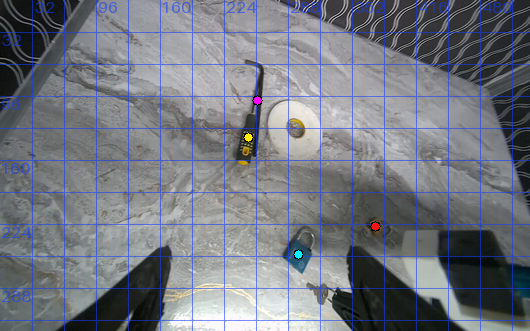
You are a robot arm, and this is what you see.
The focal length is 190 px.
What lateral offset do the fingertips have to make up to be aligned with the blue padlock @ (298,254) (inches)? right: 2.5 inches
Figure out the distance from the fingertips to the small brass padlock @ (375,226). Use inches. 13.6 inches
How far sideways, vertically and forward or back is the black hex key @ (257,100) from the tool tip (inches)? left: 0.1 inches, up: 0.5 inches and forward: 12.7 inches
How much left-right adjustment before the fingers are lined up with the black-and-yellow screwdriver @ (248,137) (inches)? left: 0.7 inches
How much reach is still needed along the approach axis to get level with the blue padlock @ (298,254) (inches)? 5.4 inches
